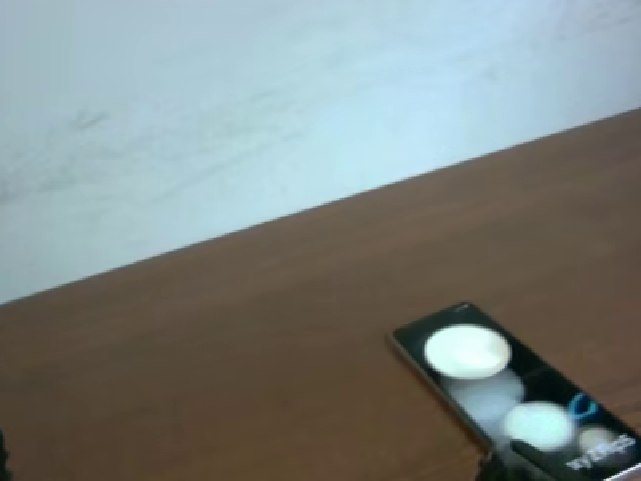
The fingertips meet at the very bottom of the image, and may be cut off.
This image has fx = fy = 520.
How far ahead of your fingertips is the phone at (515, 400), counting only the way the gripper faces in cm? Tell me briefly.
Roughly 18.8 centimetres ahead of the tips.

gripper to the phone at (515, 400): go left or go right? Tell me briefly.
Right for the phone at (515, 400).

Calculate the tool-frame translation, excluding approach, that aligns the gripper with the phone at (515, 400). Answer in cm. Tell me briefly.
Move 16.3 centimetres to the right and 13.8 centimetres down.

